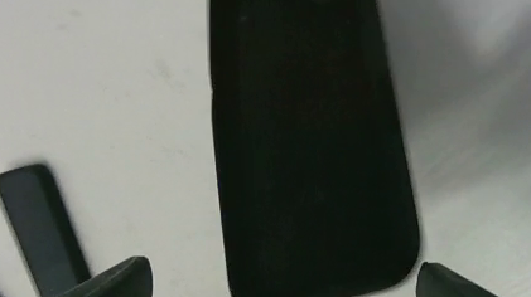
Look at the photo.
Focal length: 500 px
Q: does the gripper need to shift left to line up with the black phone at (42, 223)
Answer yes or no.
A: Yes.
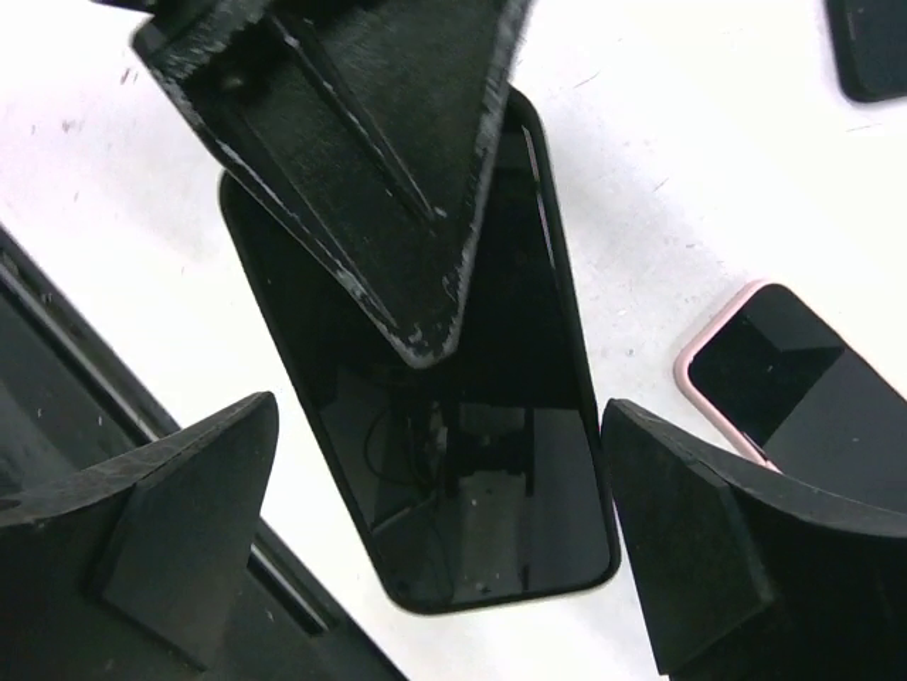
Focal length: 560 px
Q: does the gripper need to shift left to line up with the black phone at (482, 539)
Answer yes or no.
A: No.
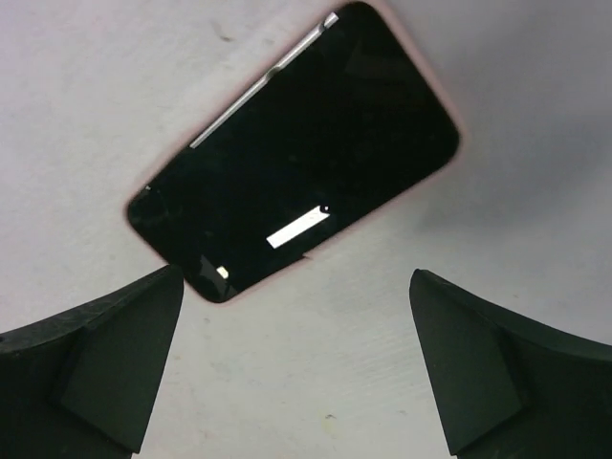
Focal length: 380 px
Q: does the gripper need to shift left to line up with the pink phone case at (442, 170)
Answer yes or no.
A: No.
